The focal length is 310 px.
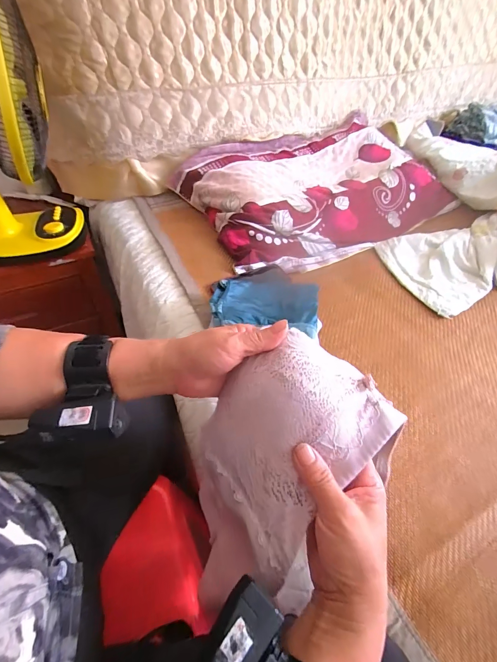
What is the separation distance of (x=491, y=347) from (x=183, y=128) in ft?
2.681

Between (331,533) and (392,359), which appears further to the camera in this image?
(392,359)

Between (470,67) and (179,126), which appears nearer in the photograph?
(179,126)

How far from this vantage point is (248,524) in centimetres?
26.0

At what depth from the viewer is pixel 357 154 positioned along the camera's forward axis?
2.791ft

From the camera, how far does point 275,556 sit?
24.3 cm

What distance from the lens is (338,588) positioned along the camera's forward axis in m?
0.211

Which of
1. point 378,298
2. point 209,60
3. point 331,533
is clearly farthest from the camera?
point 209,60

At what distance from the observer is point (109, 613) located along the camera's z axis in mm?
326

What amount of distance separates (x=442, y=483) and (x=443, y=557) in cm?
7.6

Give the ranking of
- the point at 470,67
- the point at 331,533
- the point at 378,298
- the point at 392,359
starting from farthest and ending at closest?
the point at 470,67 → the point at 378,298 → the point at 392,359 → the point at 331,533

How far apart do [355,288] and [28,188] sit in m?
0.943

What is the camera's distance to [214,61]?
0.729m

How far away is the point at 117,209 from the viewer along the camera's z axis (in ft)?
2.681

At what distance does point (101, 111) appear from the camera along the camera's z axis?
70.0cm

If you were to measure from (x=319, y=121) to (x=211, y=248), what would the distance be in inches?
22.00

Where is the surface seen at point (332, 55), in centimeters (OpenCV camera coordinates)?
(23.4, -76.6, 85.9)

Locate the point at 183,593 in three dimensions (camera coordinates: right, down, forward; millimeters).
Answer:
(-74, 301, 354)

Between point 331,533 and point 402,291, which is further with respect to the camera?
point 402,291

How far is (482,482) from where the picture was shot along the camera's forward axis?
37.7cm

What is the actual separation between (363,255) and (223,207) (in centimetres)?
34.5

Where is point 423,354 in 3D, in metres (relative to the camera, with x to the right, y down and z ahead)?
(0.293, 0.039, 0.519)

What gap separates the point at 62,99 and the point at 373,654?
1030 millimetres
